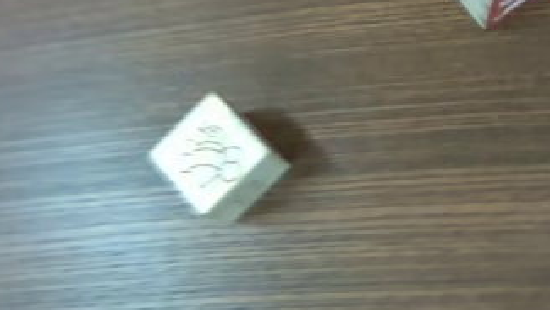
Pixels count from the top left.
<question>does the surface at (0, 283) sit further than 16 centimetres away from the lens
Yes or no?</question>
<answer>yes</answer>
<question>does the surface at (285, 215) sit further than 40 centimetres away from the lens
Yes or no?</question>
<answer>no</answer>
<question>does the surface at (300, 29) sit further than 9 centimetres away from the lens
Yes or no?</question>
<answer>yes</answer>
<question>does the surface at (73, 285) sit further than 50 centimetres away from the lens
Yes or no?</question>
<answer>no</answer>
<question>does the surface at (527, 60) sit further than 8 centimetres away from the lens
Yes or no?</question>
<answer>yes</answer>
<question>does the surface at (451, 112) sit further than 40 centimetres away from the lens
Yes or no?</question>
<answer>no</answer>
